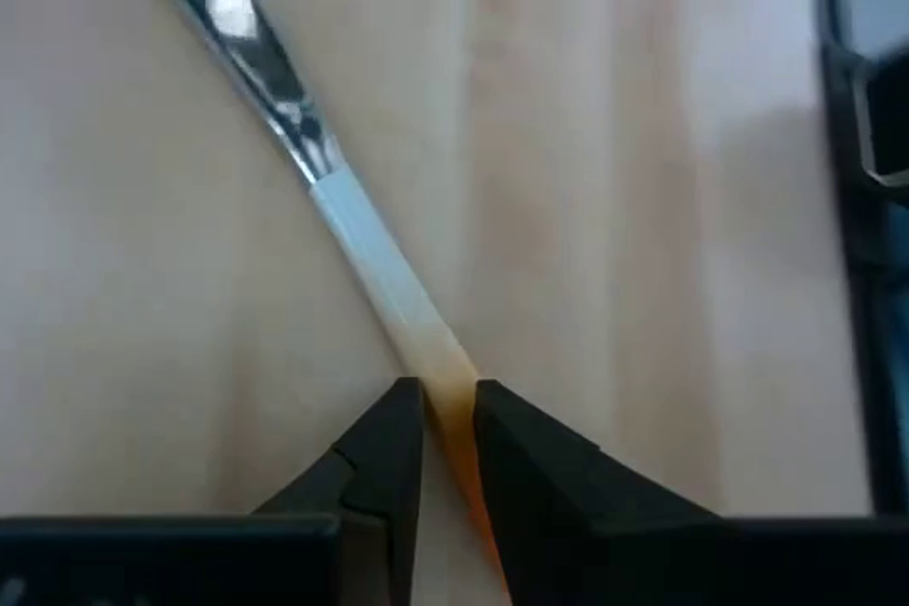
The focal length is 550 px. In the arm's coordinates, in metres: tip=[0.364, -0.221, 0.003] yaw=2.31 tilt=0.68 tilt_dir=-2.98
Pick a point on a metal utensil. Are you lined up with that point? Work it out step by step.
Metal utensil: pixel (361, 253)
Where the gripper would land if it went straight down: (448, 403)
Error right in the image ≈ -0.022 m
Error up in the image ≈ 0.026 m
Image right, in the arm's axes = (cos(yaw), sin(yaw)) = (cos(2.31), sin(2.31)) = (-0.674, 0.739)
Image up, in the arm's axes = (-sin(yaw), cos(yaw)) = (-0.739, -0.674)
Move = error right × image right + error up × image up = -0.022 × (-0.674, 0.739) + 0.026 × (-0.739, -0.674) = (-0.004, -0.034) m
Target = tip + move = (0.364, -0.221) + (-0.004, -0.034) = (0.360, -0.255) m
Distance to move = √((-0.004)² + (-0.034)²) = 0.034 m
Lined up (within 0.02 m)? 0.034 ≥ 0.02, so no
